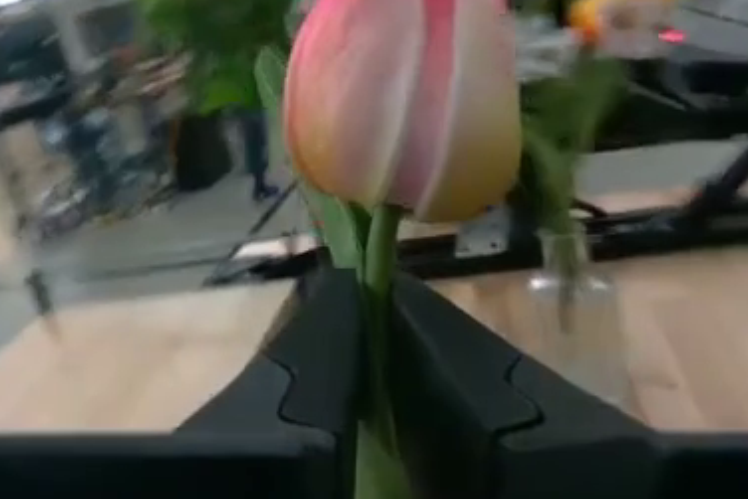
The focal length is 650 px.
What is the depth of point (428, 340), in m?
0.078
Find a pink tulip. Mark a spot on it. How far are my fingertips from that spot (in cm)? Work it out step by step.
Where the fingertips would meet: pixel (374, 300), depth ~ 11.0 cm
Pink tulip: pixel (402, 102), depth ~ 9.2 cm
Ahead = object depth - fingertip depth = 9.2 - 11.0 = -1.8 cm
Right of the fingertips ~ 0.2 cm
Down from the fingertips ~ -3.1 cm
Total distance = sqrt(ahead**2 + right**2 + down**2) = sqrt((-1.8)**2 + 0.2**2 + (-3.1)**2) = 3.6 cm
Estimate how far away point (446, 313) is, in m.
0.088
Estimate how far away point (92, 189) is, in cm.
368.4
